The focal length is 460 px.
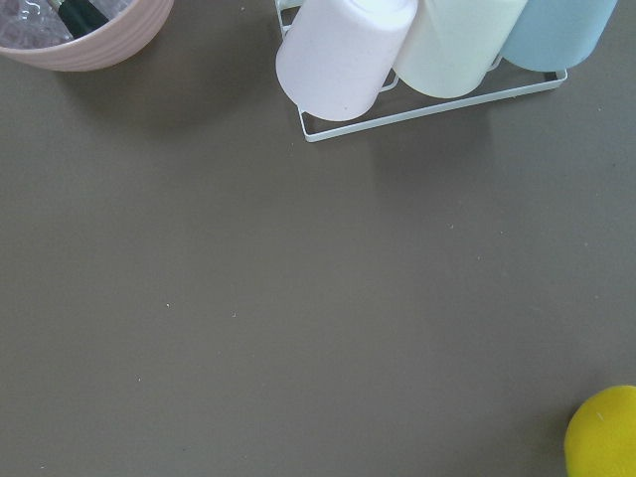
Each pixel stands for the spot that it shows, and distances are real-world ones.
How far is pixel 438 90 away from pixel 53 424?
403 millimetres

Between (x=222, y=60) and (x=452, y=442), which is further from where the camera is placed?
(x=222, y=60)

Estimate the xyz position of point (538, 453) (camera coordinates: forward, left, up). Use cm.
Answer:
(36.3, -17.3, -16.8)

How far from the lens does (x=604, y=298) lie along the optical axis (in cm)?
37.5

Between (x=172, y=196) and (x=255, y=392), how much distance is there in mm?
182

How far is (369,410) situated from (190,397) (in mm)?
148

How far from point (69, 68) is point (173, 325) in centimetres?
22.3

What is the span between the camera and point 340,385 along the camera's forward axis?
0.377 m

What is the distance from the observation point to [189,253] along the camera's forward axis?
398 millimetres

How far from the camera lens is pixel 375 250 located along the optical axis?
0.390 m

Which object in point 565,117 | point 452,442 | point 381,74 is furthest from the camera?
point 565,117

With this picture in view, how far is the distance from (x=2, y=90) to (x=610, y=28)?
1.817 feet

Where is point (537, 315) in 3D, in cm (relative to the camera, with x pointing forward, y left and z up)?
(37.6, -17.8, -6.1)

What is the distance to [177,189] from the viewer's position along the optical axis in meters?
0.406

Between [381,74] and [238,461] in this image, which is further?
[238,461]

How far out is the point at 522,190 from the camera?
0.390 m

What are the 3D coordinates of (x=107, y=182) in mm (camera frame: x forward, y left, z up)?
(411, 187, 52)

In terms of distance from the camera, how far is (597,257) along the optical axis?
0.379 m

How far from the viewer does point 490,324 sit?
377 millimetres

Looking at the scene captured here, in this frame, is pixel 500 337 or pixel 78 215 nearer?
pixel 500 337

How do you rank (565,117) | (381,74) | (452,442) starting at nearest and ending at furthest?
(381,74)
(452,442)
(565,117)

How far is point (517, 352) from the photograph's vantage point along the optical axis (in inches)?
14.70

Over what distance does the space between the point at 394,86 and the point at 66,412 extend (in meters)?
0.395
